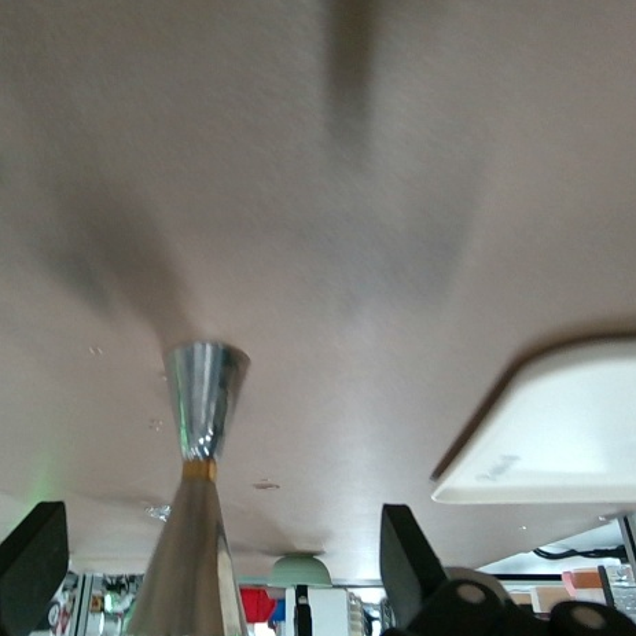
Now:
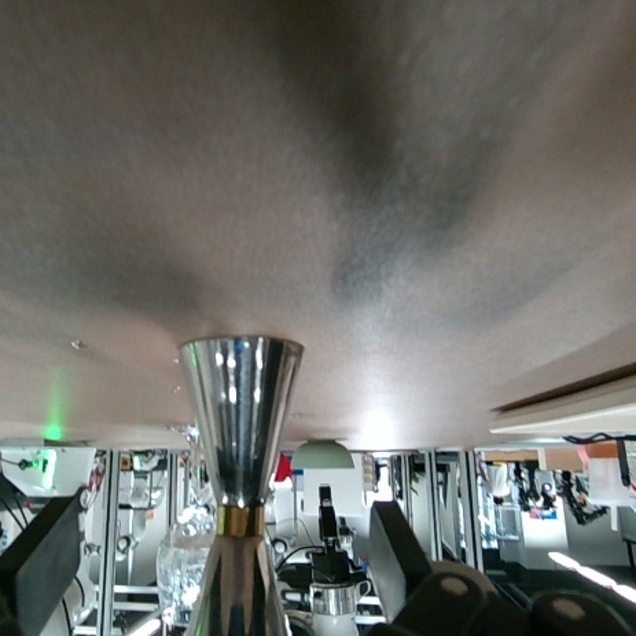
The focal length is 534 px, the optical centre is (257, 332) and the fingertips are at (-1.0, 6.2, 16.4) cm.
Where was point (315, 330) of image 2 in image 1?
[262, 339]
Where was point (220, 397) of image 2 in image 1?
[190, 391]
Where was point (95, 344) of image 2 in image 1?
[89, 349]
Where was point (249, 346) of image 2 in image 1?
[211, 349]
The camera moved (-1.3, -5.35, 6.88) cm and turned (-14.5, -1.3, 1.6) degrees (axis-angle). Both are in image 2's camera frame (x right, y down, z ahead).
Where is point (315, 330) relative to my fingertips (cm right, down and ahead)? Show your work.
Match in image 1: (262, 339)
Lens distortion: small
With the camera's turn undone = (262, 339) rotated by (14.5, 1.3, -1.6) degrees = (273, 201)
Parallax in y = 201 - 330 = -129 px
Pixels from centre = 201 - 332 = -131 px
Depth = (focal length · move down - pixels from centre · move ahead) / parallax = (534 · (-5.35) - (-131) · 6.88) / (-129) = (-2856.9 - (-901.28)) / (-129) = -1955.62 / (-129) = 15.2 cm
Right of the camera = (x - centre x) · depth / focal length = (315 - 257) · 15.2 / 534 = 1.7 cm
Down from the camera = (y - centre y) · depth / focal length = (330 - 332) · 15.2 / 534 = -0.1 cm
Offset = (right, down, depth) - fingertips = (1.7, -0.1, 15.2) - (-1.0, 6.2, 16.4) = (2.7, -6.3, -1.2) cm
Between the fingers? no
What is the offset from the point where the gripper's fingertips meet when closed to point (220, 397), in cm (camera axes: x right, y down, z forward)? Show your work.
Match in image 1: (190, 391)
Lens distortion: small
With the camera's turn undone = (190, 391) rotated by (14.5, 1.3, -1.6) degrees = (202, 257)
Parallax in y = 257 - 397 = -140 px
Pixels from centre = 257 - 332 = -75 px
Depth = (focal length · move down - pixels from centre · move ahead) / parallax = (534 · (-5.35) - (-75) · 6.88) / (-140) = (-2856.9 - (-516)) / (-140) = -2340.9 / (-140) = 16.7 cm
Right of the camera = (x - centre x) · depth / focal length = (220 - 257) · 16.7 / 534 = -1.2 cm
Down from the camera = (y - centre y) · depth / focal length = (397 - 332) · 16.7 / 534 = 2.0 cm
Offset = (right, down, depth) - fingertips = (-1.2, 2.0, 16.7) - (-1.0, 6.2, 16.4) = (-0.2, -4.2, 0.3) cm
Between the fingers? no
